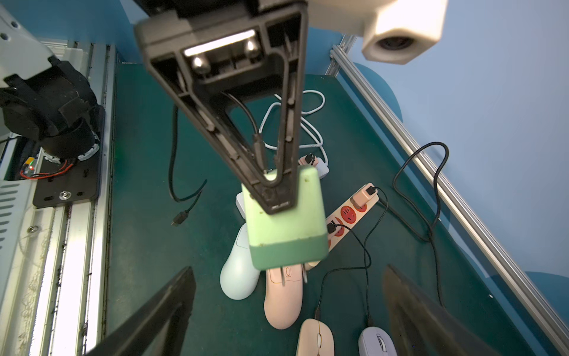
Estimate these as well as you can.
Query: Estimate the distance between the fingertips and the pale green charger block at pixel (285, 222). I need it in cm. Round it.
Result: 3cm
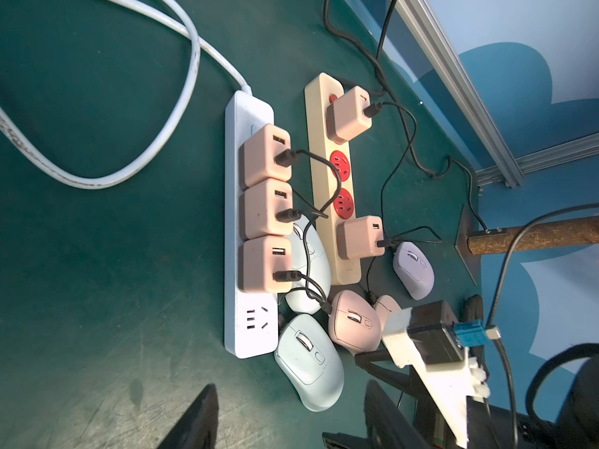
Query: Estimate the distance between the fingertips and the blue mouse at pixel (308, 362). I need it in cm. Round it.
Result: 16cm
